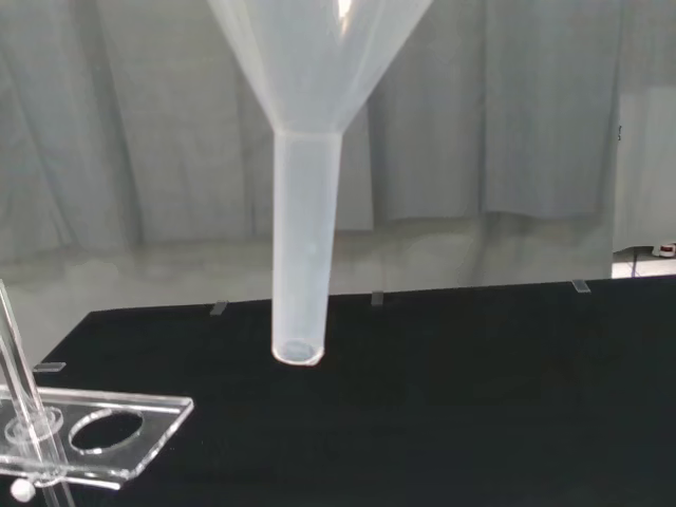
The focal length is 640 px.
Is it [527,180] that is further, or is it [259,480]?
[527,180]

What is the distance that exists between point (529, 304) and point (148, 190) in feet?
2.526

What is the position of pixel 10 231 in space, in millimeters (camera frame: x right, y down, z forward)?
(-683, -47, 1347)

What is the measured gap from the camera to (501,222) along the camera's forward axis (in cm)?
128.9

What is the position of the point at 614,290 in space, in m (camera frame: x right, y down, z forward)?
(0.389, 0.052, 0.925)

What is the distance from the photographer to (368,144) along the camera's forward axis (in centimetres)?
119.1

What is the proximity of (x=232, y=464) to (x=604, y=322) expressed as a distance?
50.6cm

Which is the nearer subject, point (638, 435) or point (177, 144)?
point (638, 435)

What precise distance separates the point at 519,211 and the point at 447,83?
28.7 cm

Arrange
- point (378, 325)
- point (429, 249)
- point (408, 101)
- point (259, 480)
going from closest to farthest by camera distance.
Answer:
point (259, 480) → point (378, 325) → point (408, 101) → point (429, 249)

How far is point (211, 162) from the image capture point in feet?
4.054

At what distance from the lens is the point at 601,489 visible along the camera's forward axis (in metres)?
0.576

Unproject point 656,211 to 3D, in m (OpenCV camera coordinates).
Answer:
(0.608, -0.083, 1.256)

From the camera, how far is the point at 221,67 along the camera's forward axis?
1.160 meters

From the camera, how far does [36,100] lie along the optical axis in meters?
1.218

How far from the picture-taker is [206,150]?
4.025 ft

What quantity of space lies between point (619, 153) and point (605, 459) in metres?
0.771

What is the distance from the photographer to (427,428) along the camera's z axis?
2.223 ft

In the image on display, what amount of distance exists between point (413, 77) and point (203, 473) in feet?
2.579

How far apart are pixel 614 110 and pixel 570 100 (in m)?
0.079

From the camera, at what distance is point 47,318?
1.436 metres

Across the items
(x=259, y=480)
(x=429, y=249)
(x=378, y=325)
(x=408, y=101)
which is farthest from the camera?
(x=429, y=249)

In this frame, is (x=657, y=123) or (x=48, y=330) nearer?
(x=657, y=123)
